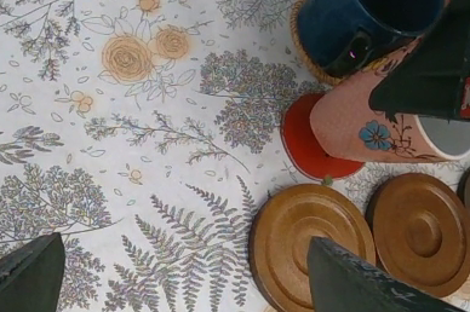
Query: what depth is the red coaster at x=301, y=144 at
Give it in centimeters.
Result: Close to 43.4 centimeters.
